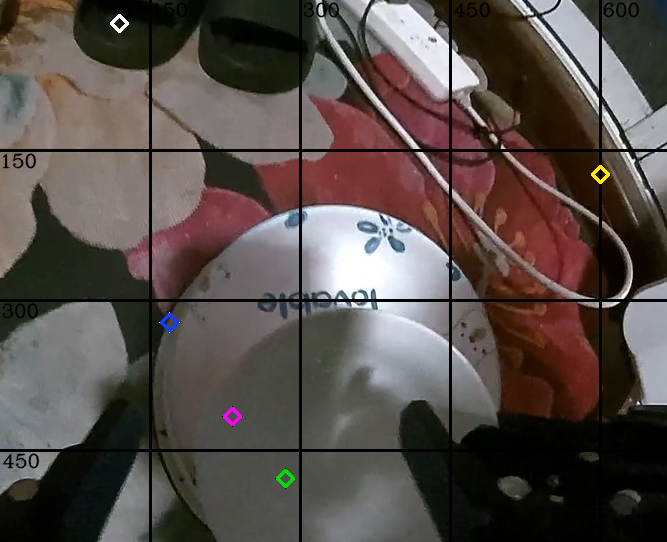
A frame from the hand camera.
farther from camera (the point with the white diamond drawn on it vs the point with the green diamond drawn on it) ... the point with the white diamond drawn on it
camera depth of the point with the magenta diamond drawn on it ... 12.5 cm
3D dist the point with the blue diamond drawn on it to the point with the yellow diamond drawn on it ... 53.6 cm
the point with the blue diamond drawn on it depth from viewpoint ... 17.4 cm
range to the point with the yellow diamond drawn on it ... 45.7 cm
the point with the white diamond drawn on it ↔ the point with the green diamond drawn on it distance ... 33.9 cm
